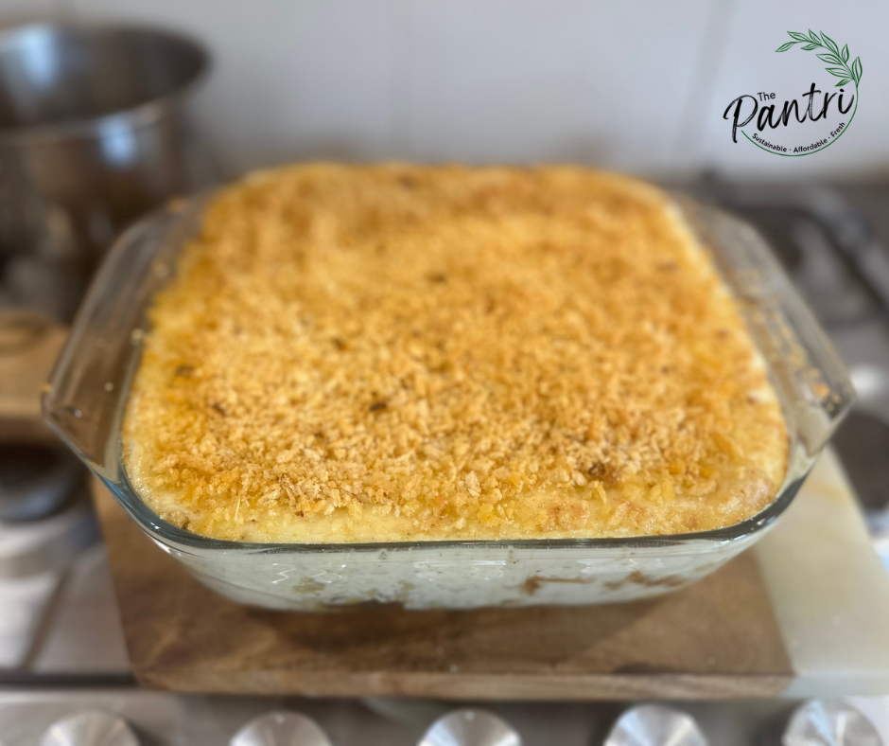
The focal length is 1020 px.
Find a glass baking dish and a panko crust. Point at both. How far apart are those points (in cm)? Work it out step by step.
Glass baking dish: pixel (440, 564), depth: about 32.1 cm
Panko crust: pixel (449, 363), depth: about 37.7 cm
Offset in the image plane: about 6.4 cm
Depth offset = 37.7 - 32.1 = 5.6 cm
Total distance = sqrt(offset in the image plane^2 + depth offset^2) = sqrt(6.4^2 + 5.6^2) = 8.5 cm
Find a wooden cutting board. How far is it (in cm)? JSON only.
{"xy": [446, 644], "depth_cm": 35.6}
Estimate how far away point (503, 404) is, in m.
0.36
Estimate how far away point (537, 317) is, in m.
0.40
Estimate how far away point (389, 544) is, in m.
0.32
